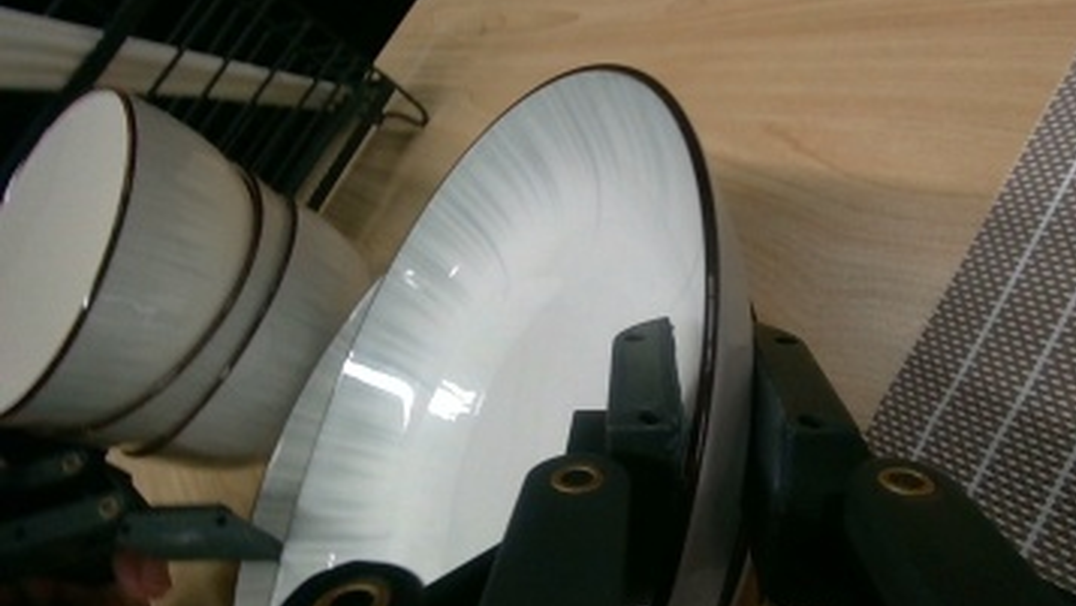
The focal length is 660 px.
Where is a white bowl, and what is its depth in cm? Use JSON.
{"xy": [125, 209], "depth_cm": 18.4}
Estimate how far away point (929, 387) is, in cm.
14.4
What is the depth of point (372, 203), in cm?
37.1
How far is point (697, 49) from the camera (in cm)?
25.1
